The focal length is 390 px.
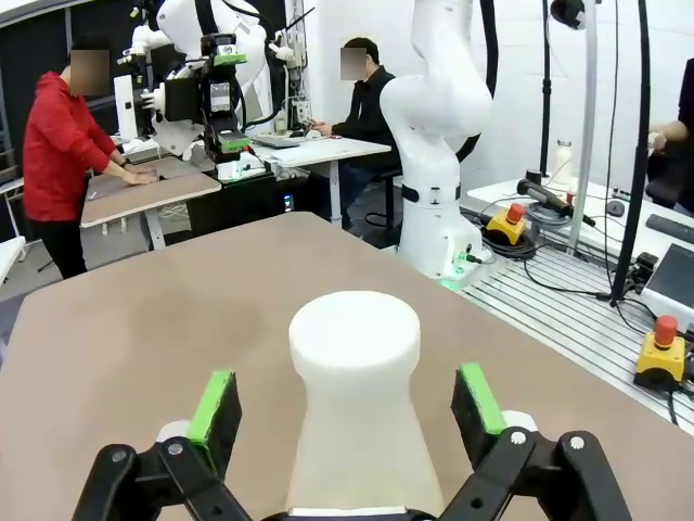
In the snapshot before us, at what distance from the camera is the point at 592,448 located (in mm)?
84

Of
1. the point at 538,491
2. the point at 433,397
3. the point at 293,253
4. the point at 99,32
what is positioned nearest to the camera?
the point at 538,491

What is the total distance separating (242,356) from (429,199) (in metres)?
0.467

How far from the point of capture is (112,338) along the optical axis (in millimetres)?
432

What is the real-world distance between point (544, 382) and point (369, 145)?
191.1 cm

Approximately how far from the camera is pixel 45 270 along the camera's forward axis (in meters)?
2.694

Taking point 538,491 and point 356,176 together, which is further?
point 356,176

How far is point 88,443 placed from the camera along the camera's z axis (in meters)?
0.280

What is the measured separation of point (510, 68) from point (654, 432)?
8.909ft

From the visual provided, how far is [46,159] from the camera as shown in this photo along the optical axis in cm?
129.2

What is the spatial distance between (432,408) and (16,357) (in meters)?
0.526

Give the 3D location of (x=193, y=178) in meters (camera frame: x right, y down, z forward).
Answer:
(-0.700, -0.407, 1.691)

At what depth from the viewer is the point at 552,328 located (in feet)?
2.026

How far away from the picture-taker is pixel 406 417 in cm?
14.9

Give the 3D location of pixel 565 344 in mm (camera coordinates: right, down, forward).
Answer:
(366, 129, 575)

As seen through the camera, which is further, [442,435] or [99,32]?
[99,32]

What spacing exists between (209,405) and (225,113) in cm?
34.8

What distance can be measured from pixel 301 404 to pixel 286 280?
9.24 inches

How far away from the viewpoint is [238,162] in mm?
1668

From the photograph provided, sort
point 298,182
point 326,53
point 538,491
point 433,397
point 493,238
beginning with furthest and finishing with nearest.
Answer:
point 326,53
point 298,182
point 493,238
point 433,397
point 538,491

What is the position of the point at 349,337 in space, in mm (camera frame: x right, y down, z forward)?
(2, 26, 142)

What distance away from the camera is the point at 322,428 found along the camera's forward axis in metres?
0.147

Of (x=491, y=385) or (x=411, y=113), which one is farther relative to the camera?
(x=411, y=113)
